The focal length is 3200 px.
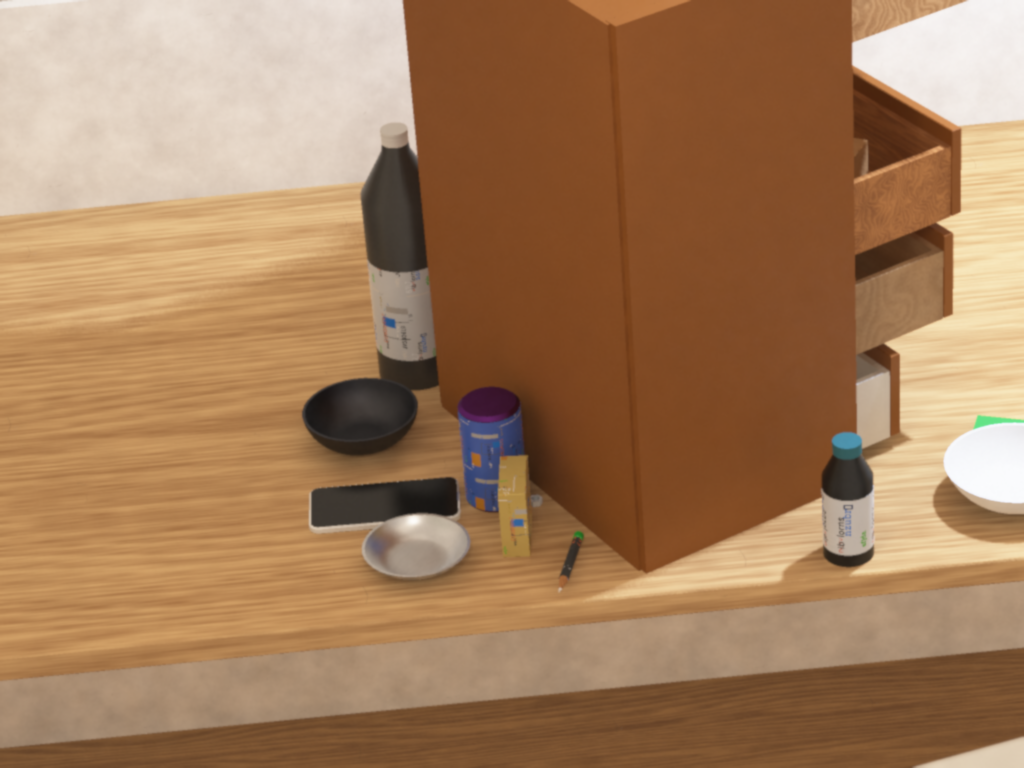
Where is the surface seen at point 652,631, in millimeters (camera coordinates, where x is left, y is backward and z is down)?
(-195, -4443, 344)

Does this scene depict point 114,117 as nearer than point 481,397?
No

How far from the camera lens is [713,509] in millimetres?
3300

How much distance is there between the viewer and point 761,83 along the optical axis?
121.29 inches

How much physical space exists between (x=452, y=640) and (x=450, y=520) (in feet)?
3.581

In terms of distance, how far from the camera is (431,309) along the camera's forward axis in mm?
3564

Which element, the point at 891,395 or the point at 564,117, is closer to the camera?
the point at 564,117

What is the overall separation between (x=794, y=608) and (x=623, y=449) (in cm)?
126.7

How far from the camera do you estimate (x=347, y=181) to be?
13.224 ft

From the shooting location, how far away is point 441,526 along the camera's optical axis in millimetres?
3360

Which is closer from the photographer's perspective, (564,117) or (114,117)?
(564,117)

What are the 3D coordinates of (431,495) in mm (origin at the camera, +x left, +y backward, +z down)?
(86, -3420, 119)

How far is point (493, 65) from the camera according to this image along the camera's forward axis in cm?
318.5

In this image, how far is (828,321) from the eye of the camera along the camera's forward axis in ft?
10.735

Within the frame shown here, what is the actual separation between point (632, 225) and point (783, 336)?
0.260 m

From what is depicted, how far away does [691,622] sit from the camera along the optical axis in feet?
14.566

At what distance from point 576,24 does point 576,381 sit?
424mm

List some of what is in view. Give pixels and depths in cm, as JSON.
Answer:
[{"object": "bowl", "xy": [416, 546], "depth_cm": 335.0}, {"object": "pencil", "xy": [570, 559], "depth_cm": 330.1}]
